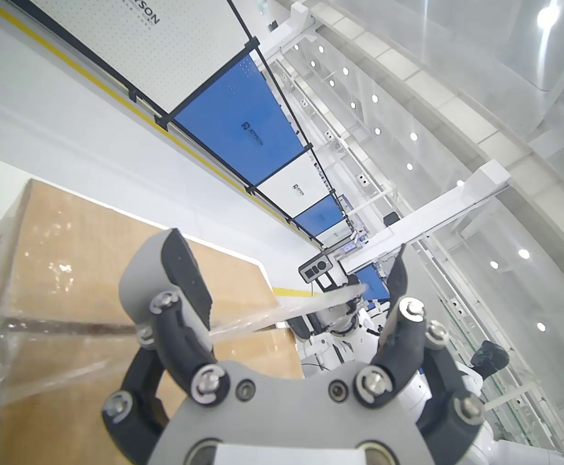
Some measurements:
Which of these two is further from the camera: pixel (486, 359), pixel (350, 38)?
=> pixel (350, 38)
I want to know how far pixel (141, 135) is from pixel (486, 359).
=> 3.02 meters
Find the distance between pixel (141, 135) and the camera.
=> 1.74 meters
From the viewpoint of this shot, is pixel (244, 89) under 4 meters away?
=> yes
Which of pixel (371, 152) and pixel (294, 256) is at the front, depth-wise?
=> pixel (294, 256)
